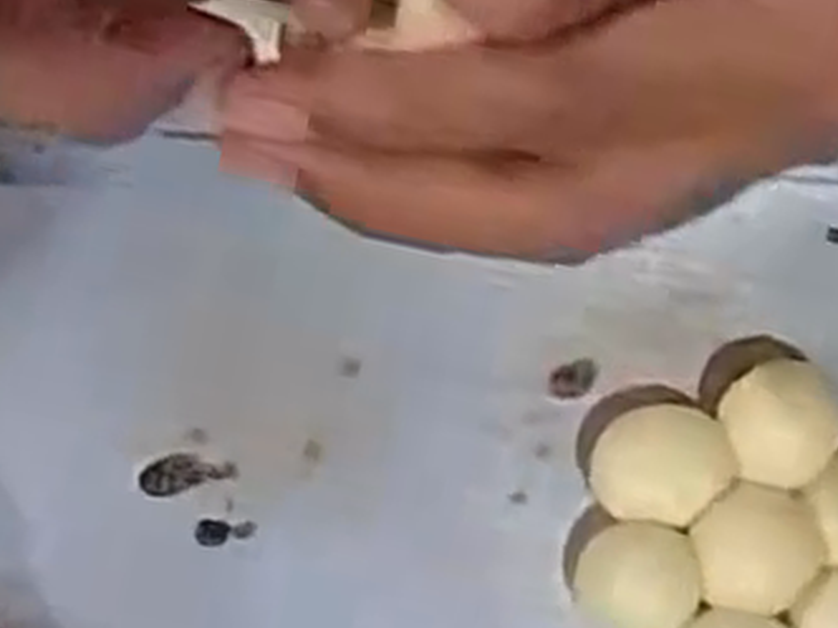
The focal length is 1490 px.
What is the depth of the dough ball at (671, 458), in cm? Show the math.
Opposite edges: (587, 470), (736, 470)
True size ≈ 4.6 cm
Apparent size = 736 - 587 = 149 px
Distance = focal length · true size / apparent size = 1490 · 4.6 / 149 = 46.0 cm
